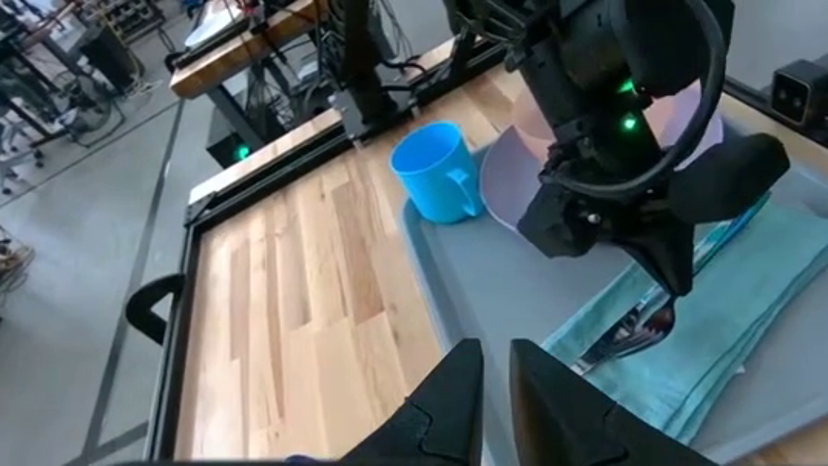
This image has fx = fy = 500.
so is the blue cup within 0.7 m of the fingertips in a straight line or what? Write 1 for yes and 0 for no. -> 1
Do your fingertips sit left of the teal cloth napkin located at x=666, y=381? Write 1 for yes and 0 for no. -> 1
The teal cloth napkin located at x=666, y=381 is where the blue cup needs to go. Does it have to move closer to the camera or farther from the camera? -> closer
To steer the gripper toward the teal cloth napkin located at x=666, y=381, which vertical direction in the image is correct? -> down
